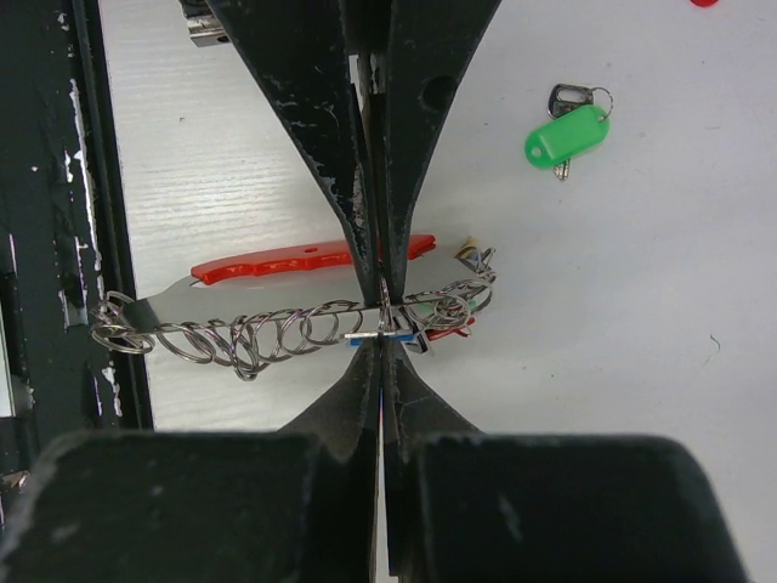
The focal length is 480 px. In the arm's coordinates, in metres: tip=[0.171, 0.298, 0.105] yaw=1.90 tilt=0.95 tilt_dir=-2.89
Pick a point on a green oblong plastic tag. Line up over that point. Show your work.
Green oblong plastic tag: pixel (578, 130)
Going straight down, the gripper lands at: (363, 336)
Offset right in the image ≈ 0.113 m
Offset up in the image ≈ 0.108 m
Image right, in the arm's axes = (cos(yaw), sin(yaw)) = (cos(1.90), sin(1.90)) = (-0.323, 0.946)
Image up, in the arm's axes = (-sin(yaw), cos(yaw)) = (-0.946, -0.323)
Move = offset right * image right + offset up * image up = 0.113 * (-0.323, 0.946) + 0.108 * (-0.946, -0.323) = (-0.139, 0.072) m
New position = tip + move = (0.171, 0.298) + (-0.139, 0.072) = (0.032, 0.370) m
Length of the move = sqrt((-0.139)^2 + 0.072^2) = 0.157 m
Lined up already (within 0.02 m)? 0.157 >= 0.02, so no
